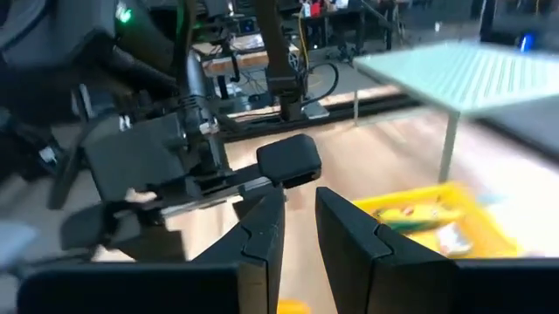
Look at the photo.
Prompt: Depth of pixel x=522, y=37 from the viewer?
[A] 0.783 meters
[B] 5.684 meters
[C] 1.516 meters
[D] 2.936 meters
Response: [D]

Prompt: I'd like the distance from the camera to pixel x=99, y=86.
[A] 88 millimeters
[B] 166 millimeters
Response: [B]

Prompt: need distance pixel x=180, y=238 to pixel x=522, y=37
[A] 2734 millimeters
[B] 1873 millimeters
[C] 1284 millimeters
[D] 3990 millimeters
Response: [D]

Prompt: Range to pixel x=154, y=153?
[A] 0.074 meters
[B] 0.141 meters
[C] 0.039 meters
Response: [B]

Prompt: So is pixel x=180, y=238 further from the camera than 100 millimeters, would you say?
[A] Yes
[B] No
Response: [A]

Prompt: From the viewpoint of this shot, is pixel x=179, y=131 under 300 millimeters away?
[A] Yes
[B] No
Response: [A]

